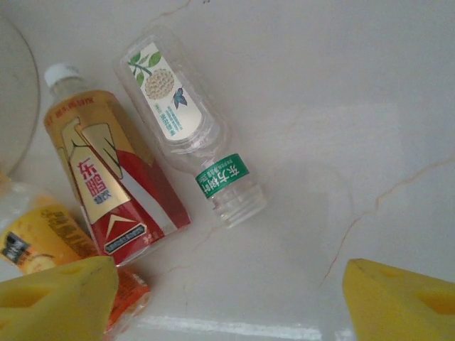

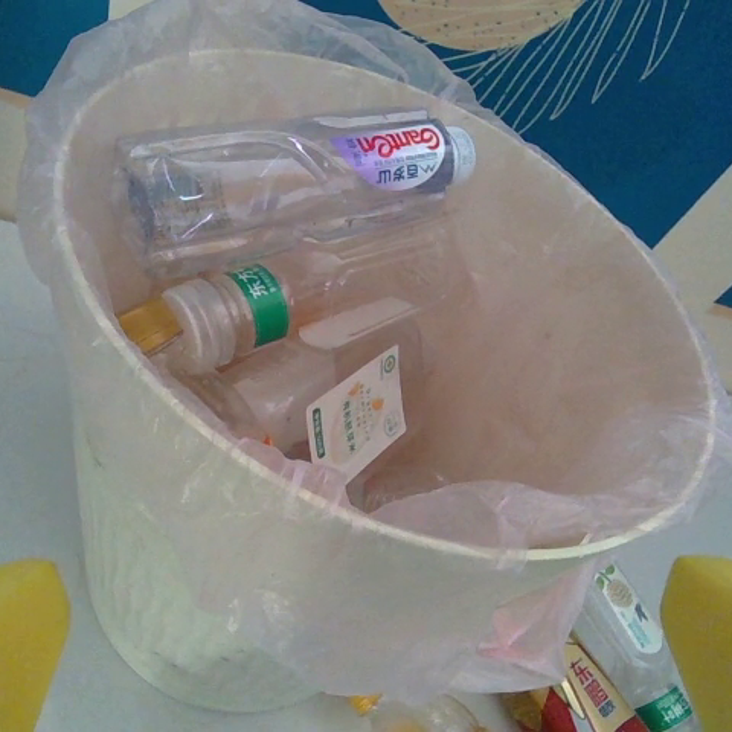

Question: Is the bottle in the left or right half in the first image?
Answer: left

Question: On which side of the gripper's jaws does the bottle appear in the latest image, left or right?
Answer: left

